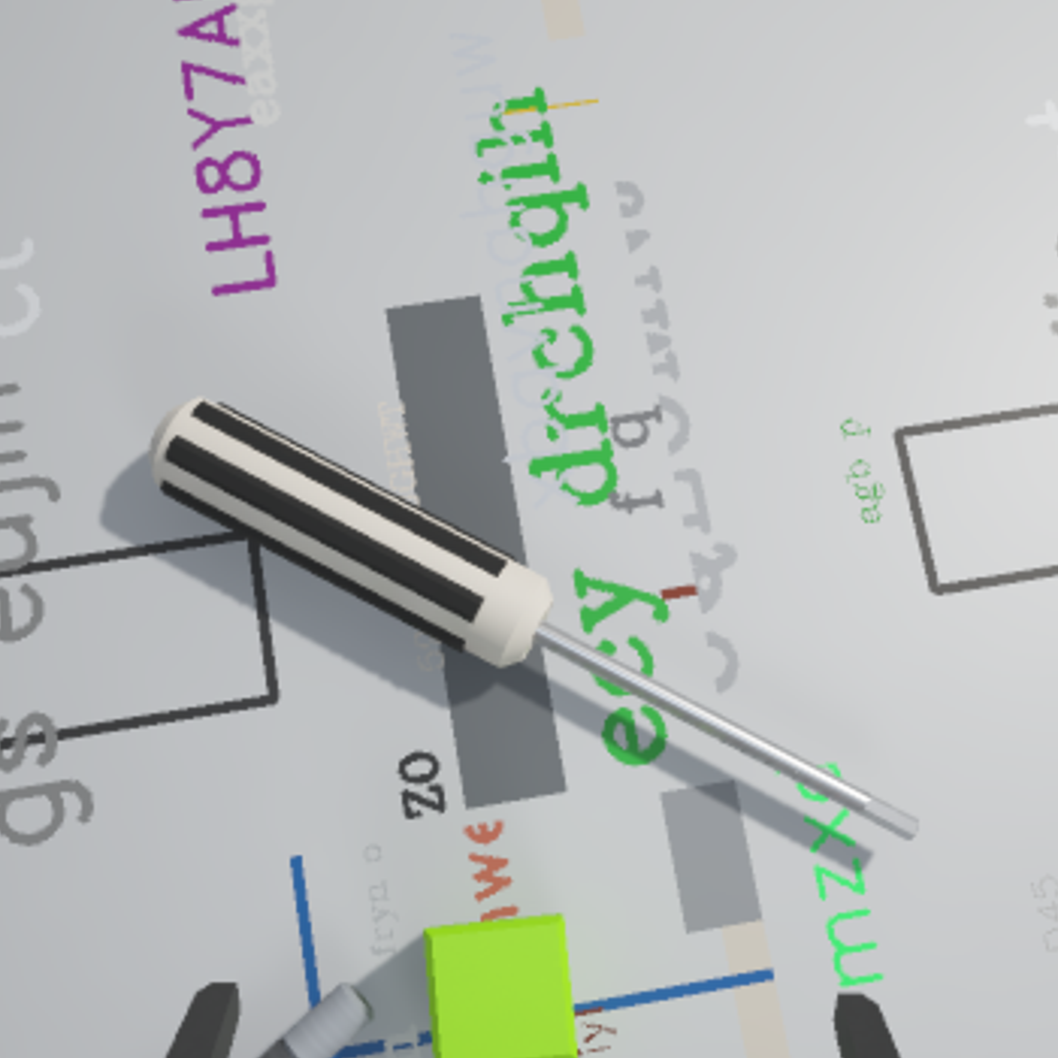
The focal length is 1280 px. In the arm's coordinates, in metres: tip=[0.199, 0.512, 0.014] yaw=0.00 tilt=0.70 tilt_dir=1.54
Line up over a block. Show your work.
Block: pixel (500, 996)
Going straight down, the gripper lands at: (525, 955)
Gap right in the image ≈ -0.004 m
Gap up in the image ≈ -0.006 m
Image right, in the arm's axes = (cos(yaw), sin(yaw)) = (cos(0.00), sin(0.00)) = (1.000, 0.000)
Image up, in the arm's axes = (-sin(yaw), cos(yaw)) = (0.000, 1.000)
Move = gap right * image right + gap up * image up = -0.004 * (1.000, 0.000) + (-0.006) * (0.000, 1.000) = (-0.004, -0.006) m
Target = tip + move = (0.199, 0.512) + (-0.004, -0.006) = (0.195, 0.506) m
Distance to move = sqrt((-0.004)^2 + (-0.006)^2) = 0.007 m
Lined up already (within 0.02 m)? 0.007 < 0.02, so yes
